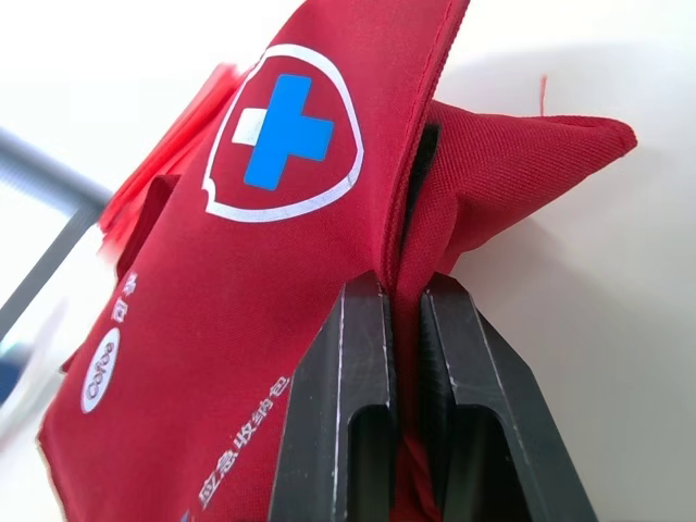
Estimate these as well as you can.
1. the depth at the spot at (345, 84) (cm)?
About 12.2 centimeters.
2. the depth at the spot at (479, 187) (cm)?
About 8.4 centimeters.
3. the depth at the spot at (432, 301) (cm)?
About 7.2 centimeters.
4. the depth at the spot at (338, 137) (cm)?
About 12.0 centimeters.
